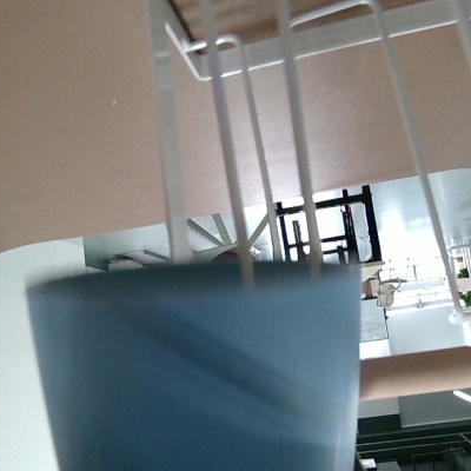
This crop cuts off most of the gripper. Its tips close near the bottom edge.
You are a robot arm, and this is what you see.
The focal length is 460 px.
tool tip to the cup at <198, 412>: 8 cm
